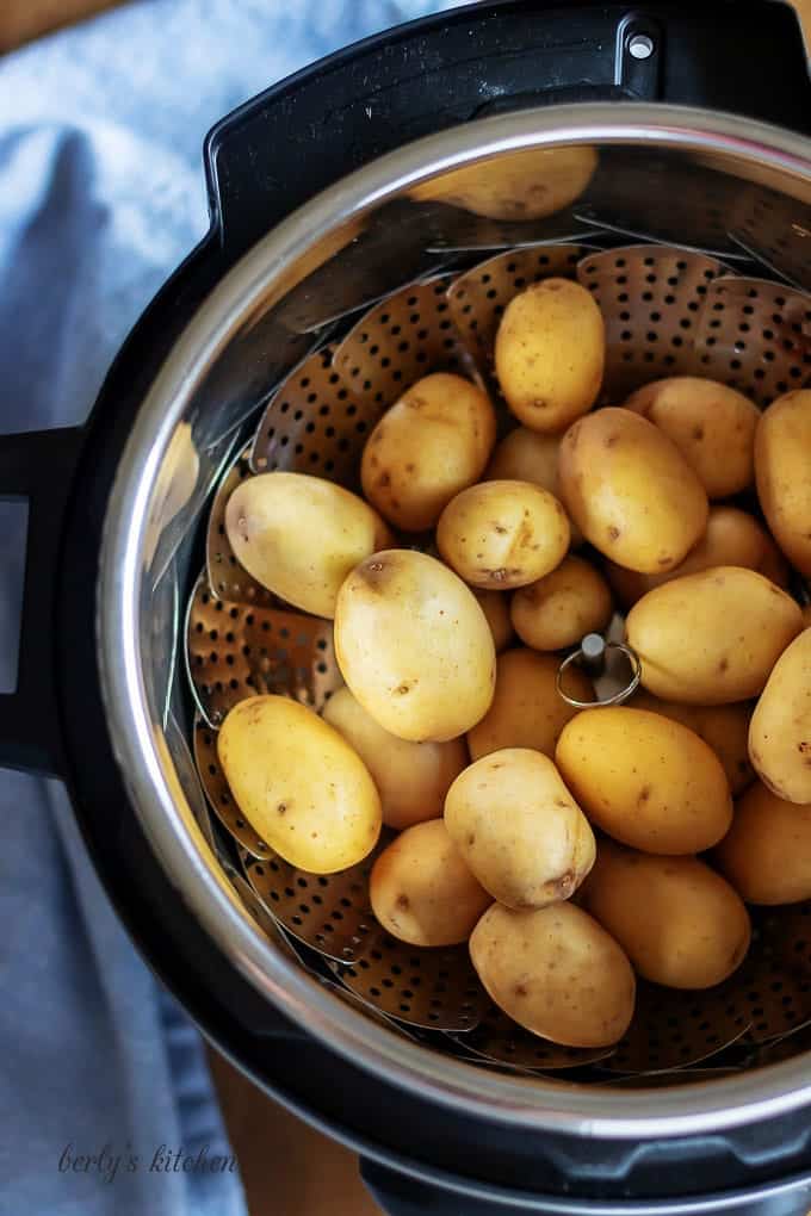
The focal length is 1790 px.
- Is the breadth of the yellow potato at 415,646 smaller than 2 centimeters?
- No.
- How far off is the yellow potato at 415,646 from whoever took this picture? A rough figure will do.
- 45 centimeters.
